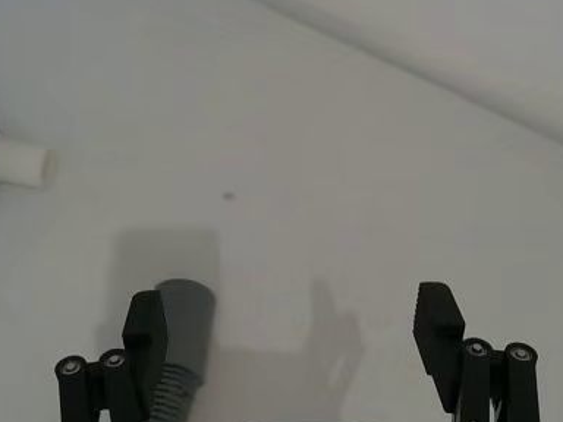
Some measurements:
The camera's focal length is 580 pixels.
**Question:** Q: distance between point (211, 330) and point (364, 299) (centimetres)? A rough figure will do. Reply in plain English.
**Answer:** The straight-line distance between point (211, 330) and point (364, 299) is 8 cm.

**Question:** Measure how far point (329, 389) and point (528, 52) are from each other. (Unit: centimetres) A rough figure will do. Reply in plain English.
**Answer:** Straight-line distance, point (329, 389) to point (528, 52): 25 cm.

**Question:** Does the camera see point (329, 389) at a greater distance than point (475, 182)? Reply YES or NO.
**Answer:** NO

**Question:** How much is the distance from point (475, 182) to point (513, 296) (centimetres)? A rough figure will do. Reply in plain English.
**Answer:** The actual distance between point (475, 182) and point (513, 296) is close to 7 cm.

**Question:** Depth estimate for point (428, 217), please. (Unit: centimetres) A rough figure will do. Reply in plain English.
**Answer:** Point (428, 217) lies at roughly 32 cm from the camera.

